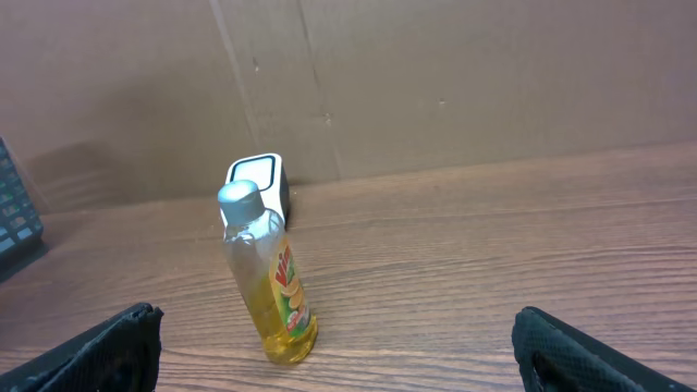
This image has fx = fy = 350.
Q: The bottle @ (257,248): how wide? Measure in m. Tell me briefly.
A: The breadth of the bottle @ (257,248) is about 0.046 m.
